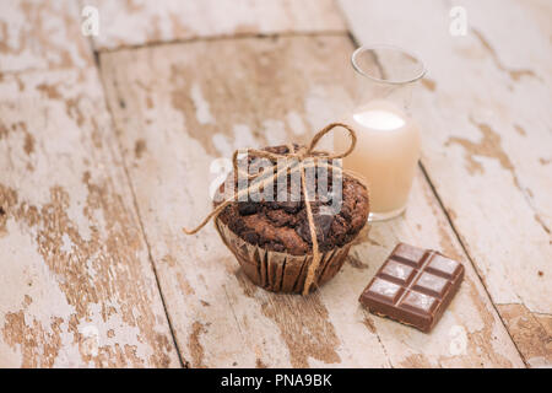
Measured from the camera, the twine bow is 52.9 centimeters away.
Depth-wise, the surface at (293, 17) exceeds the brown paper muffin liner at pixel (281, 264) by 24.2 centimeters.
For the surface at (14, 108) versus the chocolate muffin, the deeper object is the surface at (14, 108).
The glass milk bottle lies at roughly 56.4 centimeters from the camera.
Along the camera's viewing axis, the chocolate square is 53.2 centimeters out.
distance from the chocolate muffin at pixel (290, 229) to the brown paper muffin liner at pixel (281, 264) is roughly 1.8 centimeters
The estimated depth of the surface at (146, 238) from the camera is 57.6 centimeters.
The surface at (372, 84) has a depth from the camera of 56.6 centimeters.
